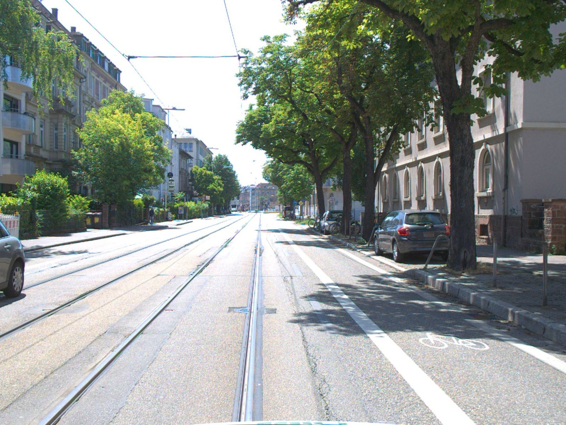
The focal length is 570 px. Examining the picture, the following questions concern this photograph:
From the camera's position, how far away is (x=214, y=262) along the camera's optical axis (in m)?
15.9

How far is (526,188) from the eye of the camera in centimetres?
1964

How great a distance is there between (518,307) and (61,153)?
43715 mm

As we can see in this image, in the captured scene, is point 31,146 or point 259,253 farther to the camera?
point 31,146

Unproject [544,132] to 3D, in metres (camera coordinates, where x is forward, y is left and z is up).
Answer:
(19.59, -8.89, 2.57)

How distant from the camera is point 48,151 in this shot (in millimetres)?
45877

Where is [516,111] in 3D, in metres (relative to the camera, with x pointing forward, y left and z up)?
(20.10, -8.16, 3.37)

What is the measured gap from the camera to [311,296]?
1007 centimetres

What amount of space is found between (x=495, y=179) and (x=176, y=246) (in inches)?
505

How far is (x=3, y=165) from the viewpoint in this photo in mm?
36656

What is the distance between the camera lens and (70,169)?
4375 cm

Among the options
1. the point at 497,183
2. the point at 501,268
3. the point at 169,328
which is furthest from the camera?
the point at 497,183

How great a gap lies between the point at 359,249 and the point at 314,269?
309 inches

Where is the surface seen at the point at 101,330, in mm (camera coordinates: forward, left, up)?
(7206, 2304, -1420)

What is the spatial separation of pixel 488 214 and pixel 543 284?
1222cm

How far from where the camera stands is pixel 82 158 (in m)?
49.8

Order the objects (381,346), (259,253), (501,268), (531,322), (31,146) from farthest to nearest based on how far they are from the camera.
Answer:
(31,146) > (259,253) > (501,268) > (531,322) > (381,346)

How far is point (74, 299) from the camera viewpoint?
31.9 feet

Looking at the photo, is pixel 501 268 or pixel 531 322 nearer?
pixel 531 322

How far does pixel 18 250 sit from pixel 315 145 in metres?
31.2

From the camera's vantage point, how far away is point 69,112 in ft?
154

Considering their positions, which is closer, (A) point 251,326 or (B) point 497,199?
(A) point 251,326

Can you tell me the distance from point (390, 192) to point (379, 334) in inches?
1298
